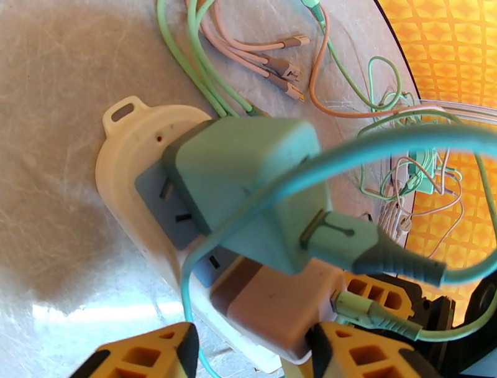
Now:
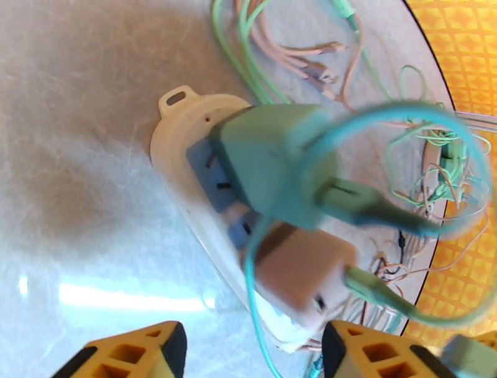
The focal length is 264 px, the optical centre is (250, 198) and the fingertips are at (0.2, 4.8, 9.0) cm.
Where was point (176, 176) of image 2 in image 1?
[125, 211]
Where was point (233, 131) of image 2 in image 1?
[191, 156]
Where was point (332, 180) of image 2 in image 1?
[321, 216]
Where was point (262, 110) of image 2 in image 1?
[227, 126]
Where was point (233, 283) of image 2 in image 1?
[203, 318]
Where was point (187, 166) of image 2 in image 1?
[138, 199]
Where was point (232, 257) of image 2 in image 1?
[200, 295]
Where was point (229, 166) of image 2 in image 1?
[189, 198]
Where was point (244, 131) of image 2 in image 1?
[206, 157]
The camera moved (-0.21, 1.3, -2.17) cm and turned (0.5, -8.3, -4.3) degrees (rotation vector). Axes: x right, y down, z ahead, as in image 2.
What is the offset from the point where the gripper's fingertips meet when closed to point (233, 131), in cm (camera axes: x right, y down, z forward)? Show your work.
In image 1: (191, 156)
Lens distortion: small
Without the rotation = (191, 156) rotated by (-0.5, 8.3, 4.3) degrees = (233, 156)
Shift in y = 156 - 131 = 25 px
Pixels from centre = 156 - 198 = -42 px
Depth = (focal length × move down - pixels from centre × move ahead) / shift = (264 × 1.3 - (-42) × (-2.17)) / 25 = (343.2 - 91.14) / 25 = 252.06 / 25 = 10.1 cm
Right of the camera = (x - centre x) × depth / focal length = (233 - 250) × 10.1 / 264 = -0.7 cm
Down from the camera = (y - centre y) × depth / focal length = (131 - 198) × 10.1 / 264 = -2.6 cm
Offset = (right, down, depth) - fingertips = (-0.7, -2.6, 10.1) - (0.2, 4.8, 9.0) = (-0.9, -7.4, 1.1) cm
Between the fingers? no
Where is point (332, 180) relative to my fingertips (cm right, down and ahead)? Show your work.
In image 1: (321, 216)
Lens distortion: small
Without the rotation = (321, 216) rotated by (-0.5, 8.3, 4.3) degrees = (362, 226)
Shift in y = 226 - 180 = 46 px
Pixels from centre = 226 - 198 = 28 px
Depth = (focal length × move down - pixels from centre × move ahead) / shift = (264 × 1.3 - 28 × (-2.17)) / 46 = (343.2 - (-60.76)) / 46 = 403.96 / 46 = 8.8 cm
Right of the camera ≈ 2.9 cm
Down from the camera ≈ -0.6 cm
Offset = (right, down, depth) - fingertips = (2.9, -0.6, 8.8) - (0.2, 4.8, 9.0) = (2.7, -5.4, -0.2) cm
Between the fingers? no
